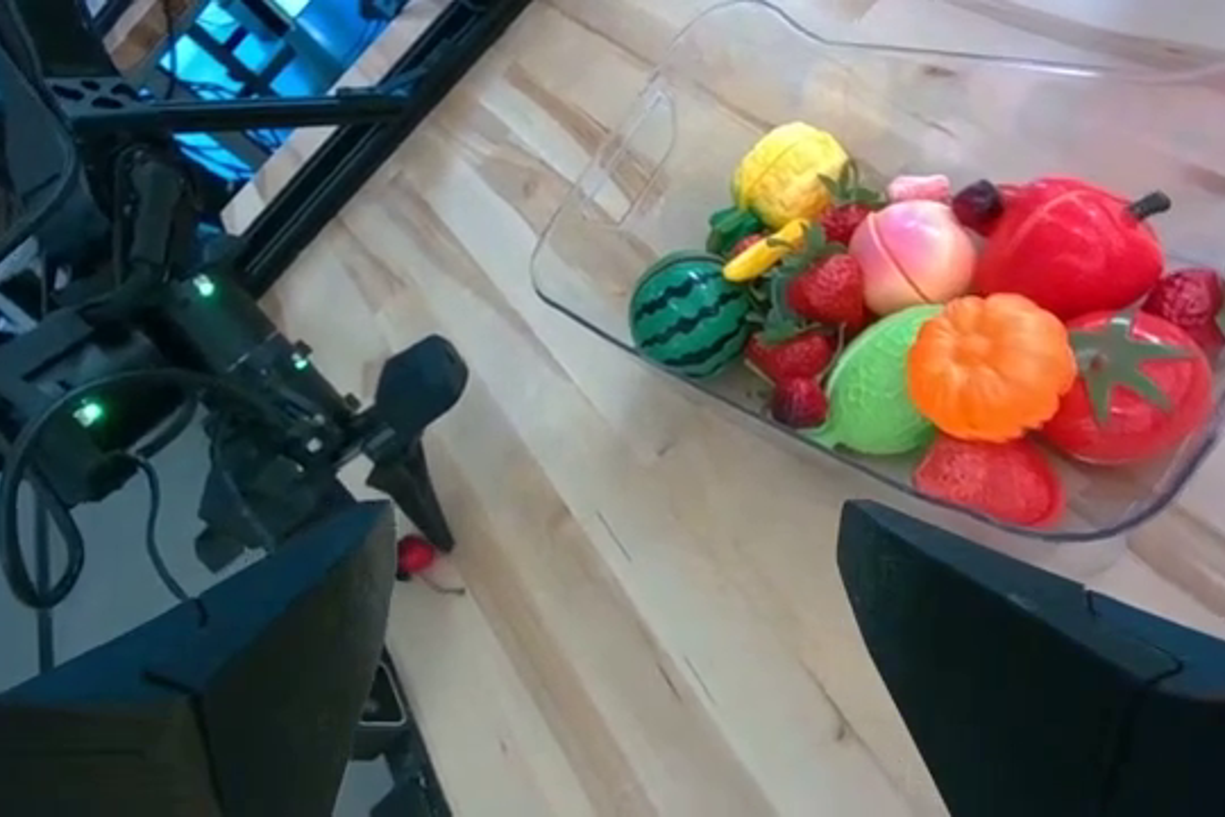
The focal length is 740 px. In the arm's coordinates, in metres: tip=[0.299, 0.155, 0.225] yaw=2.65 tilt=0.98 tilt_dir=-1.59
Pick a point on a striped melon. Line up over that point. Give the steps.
Striped melon: pixel (690, 307)
Spot straight below the gripper: (943, 688)
Offset right in the image ≈ -0.066 m
Offset up in the image ≈ 0.167 m
Image right, in the arm's axes = (cos(yaw), sin(yaw)) = (cos(2.65), sin(2.65)) = (-0.882, 0.472)
Image up, in the arm's axes = (-sin(yaw), cos(yaw)) = (-0.472, -0.882)
Move = offset right × image right + offset up × image up = -0.066 × (-0.882, 0.472) + 0.167 × (-0.472, -0.882) = (-0.021, -0.178) m
New position = tip + move = (0.299, 0.155) + (-0.021, -0.178) = (0.278, -0.023) m
Length of the move = √((-0.021)² + (-0.178)²) = 0.179 m
Lined up to begin with (within 0.02 m)? 0.179 ≥ 0.02, so no
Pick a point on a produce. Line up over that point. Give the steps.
Produce: pixel (1133, 409)
Spot straight below the gripper: (943, 688)
Offset right in the image ≈ 0.083 m
Offset up in the image ≈ 0.078 m
Image right, in the arm's axes = (cos(yaw), sin(yaw)) = (cos(2.65), sin(2.65)) = (-0.882, 0.472)
Image up, in the arm's axes = (-sin(yaw), cos(yaw)) = (-0.472, -0.882)
Move = offset right × image right + offset up × image up = 0.083 × (-0.882, 0.472) + 0.078 × (-0.472, -0.882) = (-0.110, -0.030) m
New position = tip + move = (0.299, 0.155) + (-0.110, -0.030) = (0.189, 0.125) m
Length of the move = √((-0.110)² + (-0.030)²) = 0.114 m
Lined up to begin with (within 0.02 m)? 0.114 ≥ 0.02, so no
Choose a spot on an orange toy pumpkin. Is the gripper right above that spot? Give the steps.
Orange toy pumpkin: pixel (992, 361)
Spot straight below the gripper: (943, 688)
Offset right in the image ≈ 0.048 m
Offset up in the image ≈ 0.093 m
Image right, in the arm's axes = (cos(yaw), sin(yaw)) = (cos(2.65), sin(2.65)) = (-0.882, 0.472)
Image up, in the arm's axes = (-sin(yaw), cos(yaw)) = (-0.472, -0.882)
Move = offset right × image right + offset up × image up = 0.048 × (-0.882, 0.472) + 0.093 × (-0.472, -0.882) = (-0.086, -0.059) m
New position = tip + move = (0.299, 0.155) + (-0.086, -0.059) = (0.213, 0.096) m
Length of the move = √((-0.086)² + (-0.059)²) = 0.104 m
Lined up (within 0.02 m)? 0.104 ≥ 0.02, so no
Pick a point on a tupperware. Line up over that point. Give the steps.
Tupperware: pixel (972, 116)
Spot straight below the gripper: (943, 688)
Offset right in the image ≈ 0.069 m
Offset up in the image ≈ 0.267 m
Image right, in the arm's axes = (cos(yaw), sin(yaw)) = (cos(2.65), sin(2.65)) = (-0.882, 0.472)
Image up, in the arm's axes = (-sin(yaw), cos(yaw)) = (-0.472, -0.882)
Move = offset right × image right + offset up × image up = 0.069 × (-0.882, 0.472) + 0.267 × (-0.472, -0.882) = (-0.187, -0.203) m
New position = tip + move = (0.299, 0.155) + (-0.187, -0.203) = (0.112, -0.048) m
Length of the move = √((-0.187)² + (-0.203)²) = 0.276 m
Lined up to begin with (within 0.02 m)? 0.276 ≥ 0.02, so no
